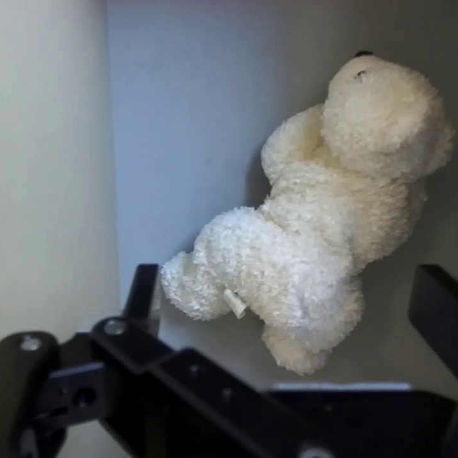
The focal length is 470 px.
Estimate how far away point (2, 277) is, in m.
0.159
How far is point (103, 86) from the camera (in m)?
0.292
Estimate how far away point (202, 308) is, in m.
0.295
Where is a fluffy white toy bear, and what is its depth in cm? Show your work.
Position in the image: (352, 153)
Opposite edges: (249, 308), (430, 83)
Span in the image = √((430 - 249)² + (308 - 83)²) = 289 px
Real span ≈ 14.6 cm
Depth = focal length · real span / span in the image = 470 · 14.6 / 289 = 23.7 cm
